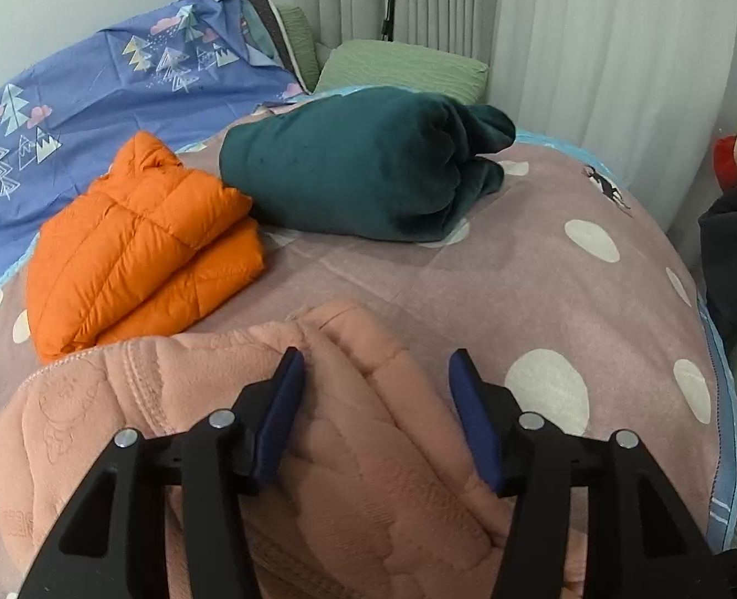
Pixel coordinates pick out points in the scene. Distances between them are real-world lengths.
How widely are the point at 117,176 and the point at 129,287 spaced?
6.30 inches

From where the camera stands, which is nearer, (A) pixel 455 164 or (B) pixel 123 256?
(B) pixel 123 256

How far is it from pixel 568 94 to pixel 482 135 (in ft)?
2.38

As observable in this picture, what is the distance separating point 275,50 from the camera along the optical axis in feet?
2.87

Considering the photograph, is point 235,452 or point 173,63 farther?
point 173,63

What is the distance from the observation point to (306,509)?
0.09 metres

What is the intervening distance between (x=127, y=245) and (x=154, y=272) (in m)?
0.03

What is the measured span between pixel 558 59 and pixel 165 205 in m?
0.99

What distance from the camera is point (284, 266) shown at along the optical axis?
30.7cm

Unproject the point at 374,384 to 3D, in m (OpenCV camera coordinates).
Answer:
(0.002, 0.036, 0.140)

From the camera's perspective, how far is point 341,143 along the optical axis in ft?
0.81

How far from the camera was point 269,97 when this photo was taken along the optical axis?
2.881 feet

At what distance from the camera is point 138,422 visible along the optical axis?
104 mm

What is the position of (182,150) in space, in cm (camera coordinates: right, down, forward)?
(-45.0, -34.6, 66.3)

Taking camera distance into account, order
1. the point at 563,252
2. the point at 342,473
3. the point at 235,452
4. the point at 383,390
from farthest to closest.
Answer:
the point at 563,252
the point at 383,390
the point at 342,473
the point at 235,452

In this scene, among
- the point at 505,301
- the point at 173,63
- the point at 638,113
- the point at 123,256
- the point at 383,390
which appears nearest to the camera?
the point at 383,390

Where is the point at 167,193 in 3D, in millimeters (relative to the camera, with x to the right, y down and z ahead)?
(-167, -83, 234)

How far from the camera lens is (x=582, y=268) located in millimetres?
285

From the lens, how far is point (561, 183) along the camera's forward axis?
39.6 cm

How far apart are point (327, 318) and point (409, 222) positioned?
0.15 m

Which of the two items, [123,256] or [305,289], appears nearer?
[123,256]

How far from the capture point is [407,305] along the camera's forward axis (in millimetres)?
266

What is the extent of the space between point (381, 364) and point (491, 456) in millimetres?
78
